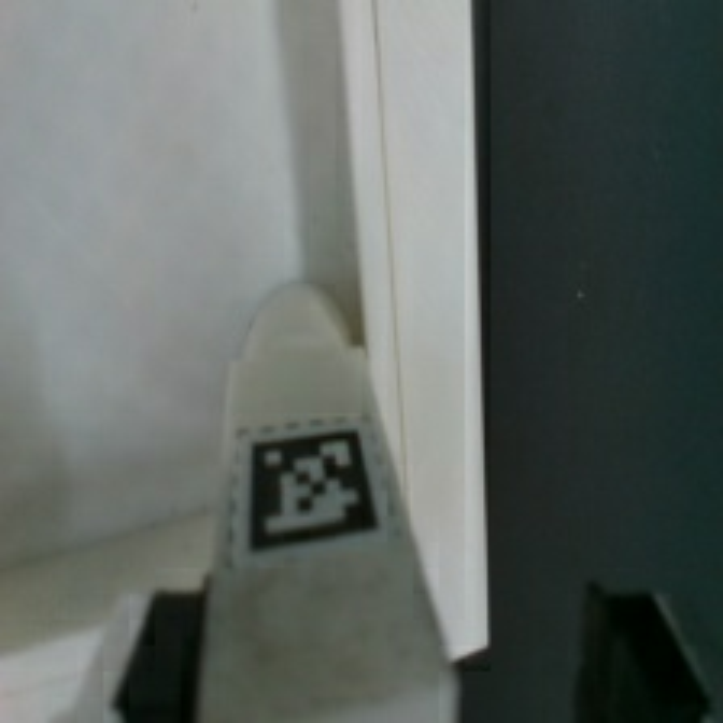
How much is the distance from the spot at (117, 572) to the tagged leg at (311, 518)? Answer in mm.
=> 84 millimeters
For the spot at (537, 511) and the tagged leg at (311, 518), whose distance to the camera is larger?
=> the spot at (537, 511)
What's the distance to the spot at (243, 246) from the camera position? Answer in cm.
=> 14.2 centimeters
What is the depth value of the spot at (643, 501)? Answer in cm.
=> 17.8 centimeters
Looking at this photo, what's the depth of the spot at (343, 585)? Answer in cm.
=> 7.7 centimeters
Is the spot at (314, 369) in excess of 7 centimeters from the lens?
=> yep
